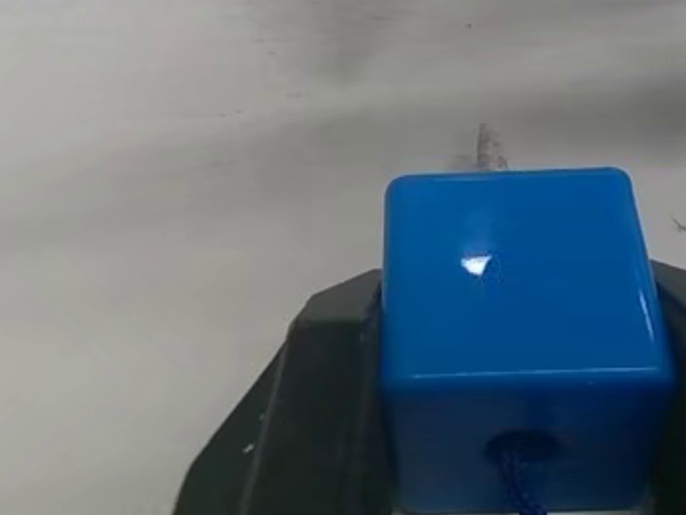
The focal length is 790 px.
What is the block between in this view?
The block is between the dark fingers of your gripper.

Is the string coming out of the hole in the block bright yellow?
No, it's dark blue.

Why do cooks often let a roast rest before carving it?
Resting helps the meat hold on to its juices, so less runs out when it is cut.

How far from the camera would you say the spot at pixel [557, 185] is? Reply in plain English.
The depth of the spot at pixel [557, 185] is 8.6 cm.

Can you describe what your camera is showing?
A shiny blue cube with a string coming from a hole in its side sits between your dark gripper fingers, over a pale, slightly marked surface.

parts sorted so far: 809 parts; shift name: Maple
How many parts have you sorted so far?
I have sorted 809 parts so far.

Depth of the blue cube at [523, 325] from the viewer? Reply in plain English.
The depth at the blue cube at [523, 325] is 7.5 cm.

